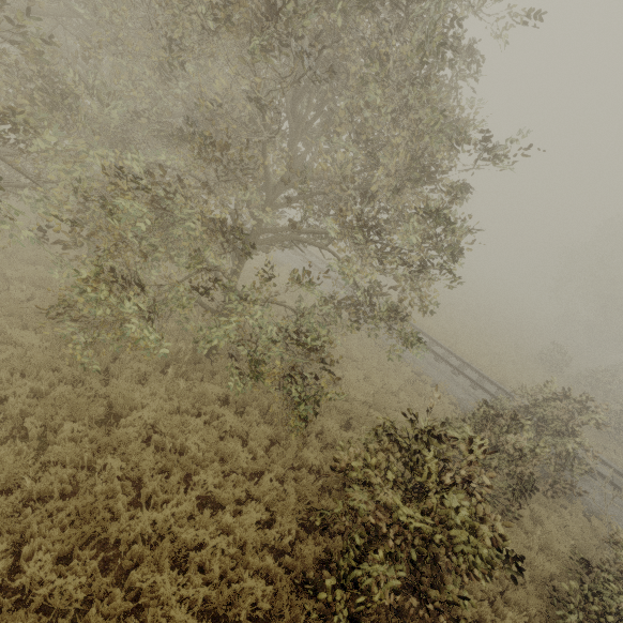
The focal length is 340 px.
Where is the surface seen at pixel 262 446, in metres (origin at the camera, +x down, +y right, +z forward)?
(3.34, -1.19, 8.51)

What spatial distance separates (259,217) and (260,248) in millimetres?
1343

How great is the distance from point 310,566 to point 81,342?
6.07 m

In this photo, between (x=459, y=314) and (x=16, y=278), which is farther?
(x=459, y=314)

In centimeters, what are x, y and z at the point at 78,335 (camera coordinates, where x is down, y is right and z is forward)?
(46, -445, 663)

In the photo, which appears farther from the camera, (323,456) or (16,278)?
(16,278)

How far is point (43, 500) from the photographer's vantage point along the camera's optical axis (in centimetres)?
594

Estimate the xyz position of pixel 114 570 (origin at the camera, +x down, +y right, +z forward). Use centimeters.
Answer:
(411, -314, 555)

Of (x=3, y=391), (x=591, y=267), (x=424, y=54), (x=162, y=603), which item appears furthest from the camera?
(x=591, y=267)

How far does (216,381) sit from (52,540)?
4629mm

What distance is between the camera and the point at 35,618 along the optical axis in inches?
185

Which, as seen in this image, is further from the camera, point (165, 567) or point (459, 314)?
point (459, 314)

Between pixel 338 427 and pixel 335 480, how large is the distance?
195 cm

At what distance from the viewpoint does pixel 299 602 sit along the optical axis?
5805 mm

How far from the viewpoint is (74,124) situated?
287 inches

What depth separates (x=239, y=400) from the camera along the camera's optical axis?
9.57 meters

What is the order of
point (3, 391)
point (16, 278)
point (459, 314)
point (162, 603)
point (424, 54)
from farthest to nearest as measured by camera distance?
point (459, 314) > point (16, 278) > point (3, 391) > point (162, 603) > point (424, 54)

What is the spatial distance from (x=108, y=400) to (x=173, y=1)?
754cm

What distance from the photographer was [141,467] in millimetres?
6698

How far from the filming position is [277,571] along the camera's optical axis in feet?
20.6

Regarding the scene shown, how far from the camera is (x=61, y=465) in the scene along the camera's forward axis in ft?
21.4
